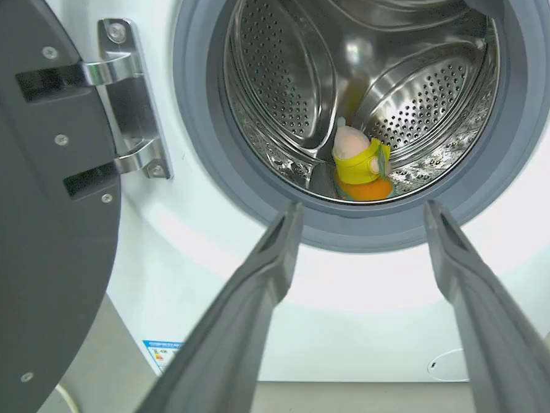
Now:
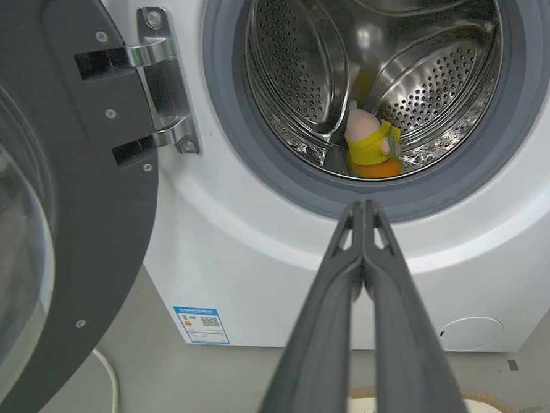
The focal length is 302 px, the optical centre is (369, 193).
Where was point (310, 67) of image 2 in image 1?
[296, 80]
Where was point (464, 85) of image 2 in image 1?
[455, 101]
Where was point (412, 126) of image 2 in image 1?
[401, 142]
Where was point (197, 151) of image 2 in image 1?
[166, 175]
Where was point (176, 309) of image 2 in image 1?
[145, 343]
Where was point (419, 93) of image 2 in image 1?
[409, 109]
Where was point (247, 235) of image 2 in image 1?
[223, 266]
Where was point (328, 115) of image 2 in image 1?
[315, 130]
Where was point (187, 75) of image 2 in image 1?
[156, 93]
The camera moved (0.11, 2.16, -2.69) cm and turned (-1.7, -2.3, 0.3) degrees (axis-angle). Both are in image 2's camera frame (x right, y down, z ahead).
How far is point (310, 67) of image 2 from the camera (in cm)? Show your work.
Same point in image 1: (296, 80)
Lens distortion: small
Corrected for the turn = (296, 80) rotated by (1.7, 2.3, -0.3) degrees = (307, 71)
Disparity in y = 71 - 67 = 4 px, too small to triangulate
Depth by eye ≈ 64.7 cm
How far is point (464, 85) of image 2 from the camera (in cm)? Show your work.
Same point in image 1: (455, 101)
Lens distortion: small
Corrected for the turn = (455, 101) rotated by (1.7, 2.3, -0.3) degrees = (469, 89)
Disparity in x = 469 - 464 = 5 px, too small to triangulate
Depth by eye ≈ 64.3 cm
